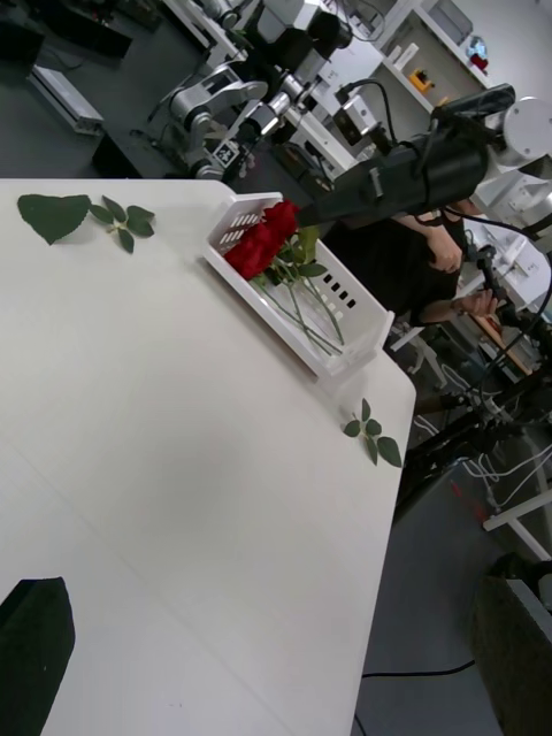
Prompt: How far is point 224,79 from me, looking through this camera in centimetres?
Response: 203.4 centimeters

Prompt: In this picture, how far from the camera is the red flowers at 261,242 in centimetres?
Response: 82.6 centimeters

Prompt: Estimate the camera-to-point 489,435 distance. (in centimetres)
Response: 107.1 centimeters

